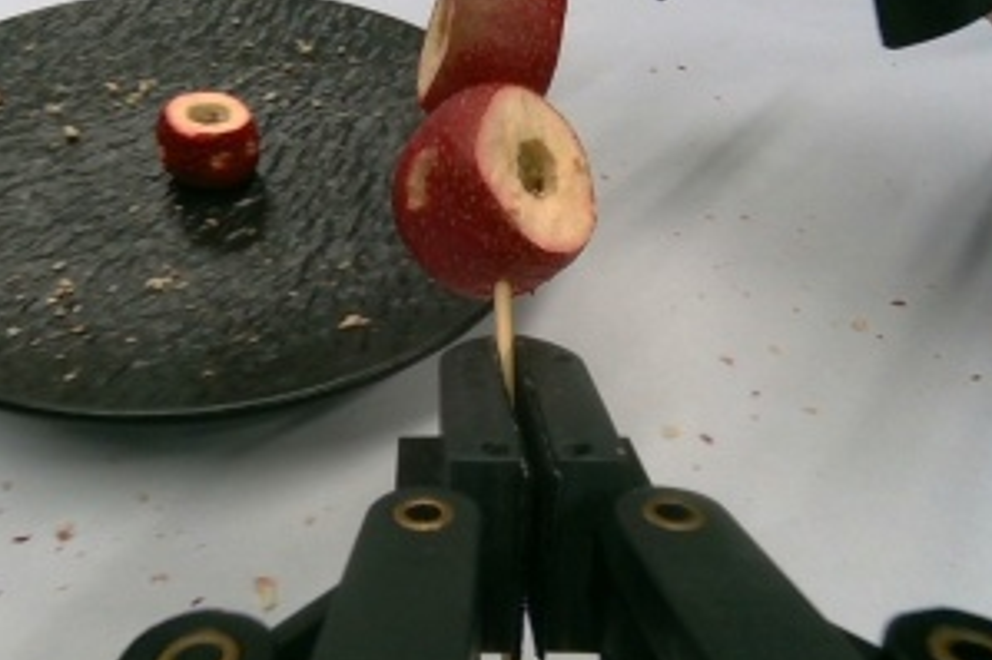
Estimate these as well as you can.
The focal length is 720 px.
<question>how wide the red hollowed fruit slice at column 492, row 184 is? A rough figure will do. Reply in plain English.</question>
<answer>1 inch wide.</answer>
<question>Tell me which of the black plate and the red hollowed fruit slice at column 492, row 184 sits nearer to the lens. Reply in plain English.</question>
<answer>Going with the red hollowed fruit slice.</answer>
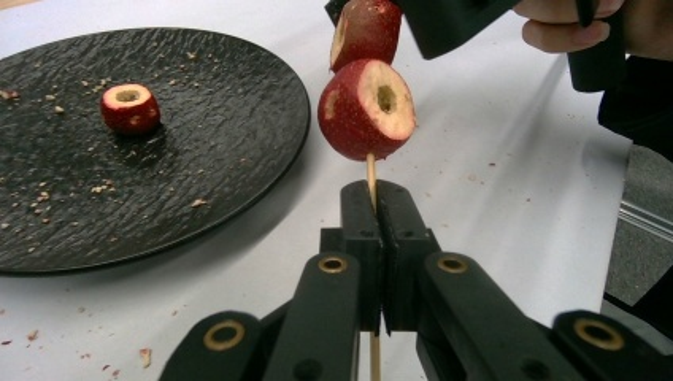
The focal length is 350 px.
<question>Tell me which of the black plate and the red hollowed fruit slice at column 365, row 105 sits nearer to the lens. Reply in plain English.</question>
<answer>Going with the red hollowed fruit slice.</answer>
